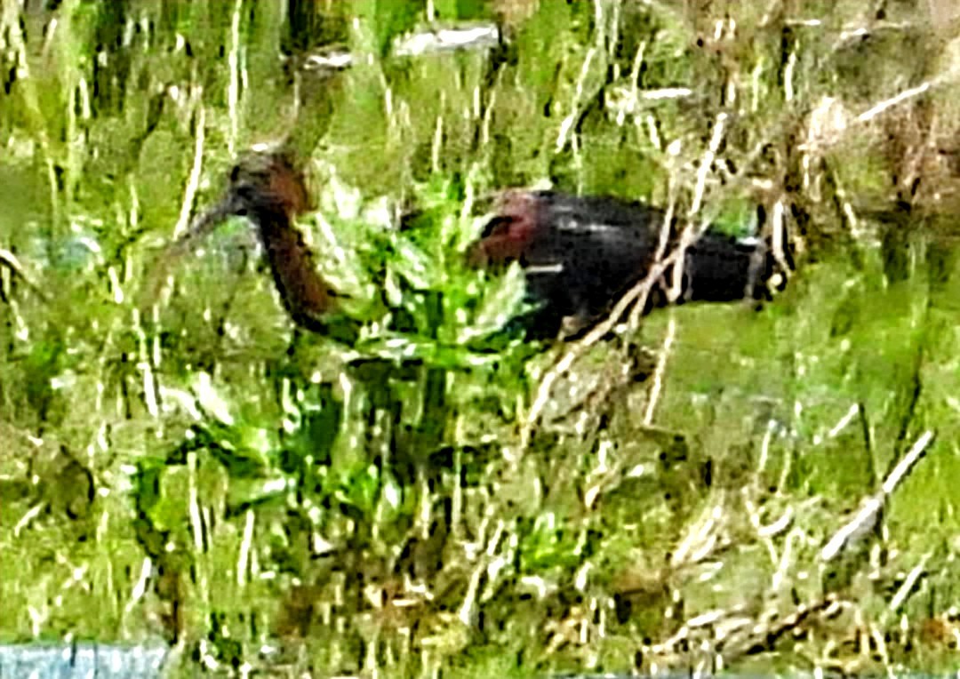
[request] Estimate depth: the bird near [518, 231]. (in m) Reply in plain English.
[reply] By my estimate, the bird near [518, 231] is 2.24 m from the camera.
